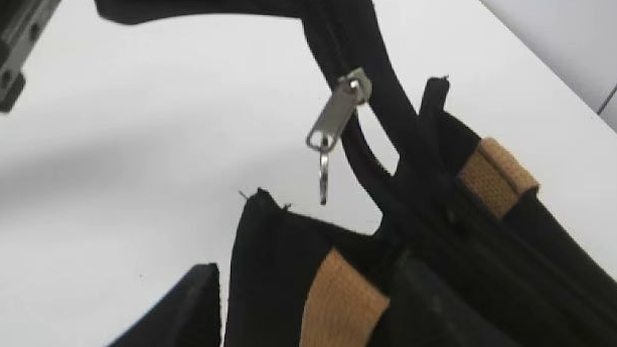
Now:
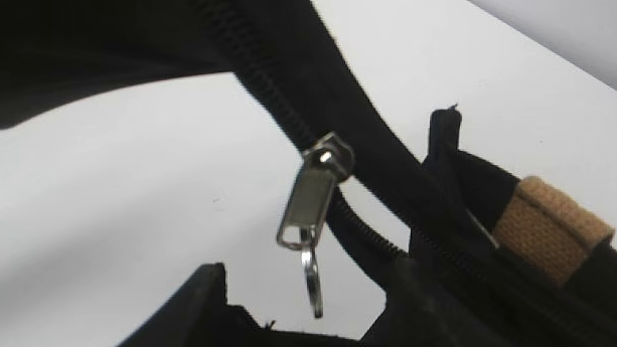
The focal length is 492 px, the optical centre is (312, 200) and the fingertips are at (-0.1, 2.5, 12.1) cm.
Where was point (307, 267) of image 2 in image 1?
[323, 166]
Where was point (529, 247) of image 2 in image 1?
[479, 192]
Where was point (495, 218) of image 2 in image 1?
[459, 167]
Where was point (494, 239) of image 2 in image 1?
[456, 181]
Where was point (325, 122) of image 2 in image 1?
[356, 62]
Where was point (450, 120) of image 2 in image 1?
[440, 86]
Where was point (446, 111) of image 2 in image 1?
[439, 79]
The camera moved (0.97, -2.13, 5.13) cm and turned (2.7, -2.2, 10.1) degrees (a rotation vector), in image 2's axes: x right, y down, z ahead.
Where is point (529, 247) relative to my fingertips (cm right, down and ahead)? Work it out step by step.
In image 1: (479, 192)
Lens distortion: small
Without the rotation = (479, 192) rotated by (-2.7, 2.2, -10.1) degrees = (498, 184)
Shift in y = 184 - 247 = -63 px
Pixels from centre = 184 - 200 = -16 px
Depth = (focal length * move down - pixels from centre * move ahead) / shift = (492 * (-2.13) - (-16) * 5.13) / (-63) = (-1047.96 - (-82.08)) / (-63) = -965.88 / (-63) = 15.3 cm
Right of the camera = (x - centre x) * depth / focal length = (529 - 312) * 15.3 / 492 = 6.7 cm
Down from the camera = (y - centre y) * depth / focal length = (247 - 200) * 15.3 / 492 = 1.5 cm
Offset = (right, down, depth) - fingertips = (6.7, 1.5, 15.3) - (-0.1, 2.5, 12.1) = (6.8, -1.0, 3.2) cm
Would closing now pinch that exact spot? no
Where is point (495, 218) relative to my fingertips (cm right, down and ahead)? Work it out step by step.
In image 1: (459, 167)
Lens distortion: small
Without the rotation = (459, 167) rotated by (-2.7, 2.2, -10.1) degrees = (473, 163)
Shift in y = 163 - 218 = -55 px
Pixels from centre = 163 - 200 = -37 px
Depth = (focal length * move down - pixels from centre * move ahead) / shift = (492 * (-2.13) - (-37) * 5.13) / (-55) = (-1047.96 - (-189.81)) / (-55) = -858.15 / (-55) = 15.6 cm
Right of the camera = (x - centre x) * depth / focal length = (495 - 312) * 15.6 / 492 = 5.8 cm
Down from the camera = (y - centre y) * depth / focal length = (218 - 200) * 15.6 / 492 = 0.6 cm
Offset = (right, down, depth) - fingertips = (5.8, 0.6, 15.6) - (-0.1, 2.5, 12.1) = (5.9, -1.9, 3.5) cm
Would closing now pinch that exact spot? no
